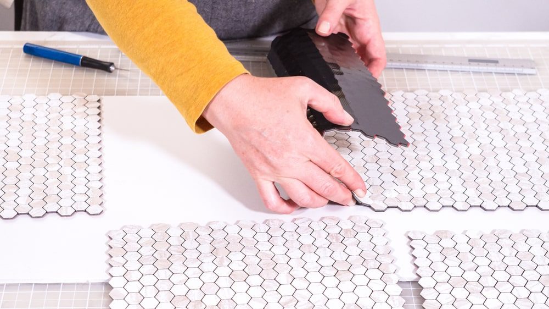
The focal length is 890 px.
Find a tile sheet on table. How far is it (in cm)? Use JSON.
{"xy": [255, 264], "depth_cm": 75.9}
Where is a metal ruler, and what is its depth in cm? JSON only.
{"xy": [407, 60], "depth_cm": 96.3}
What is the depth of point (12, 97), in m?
0.887
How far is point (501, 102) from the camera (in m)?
0.914
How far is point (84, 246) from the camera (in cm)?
77.4
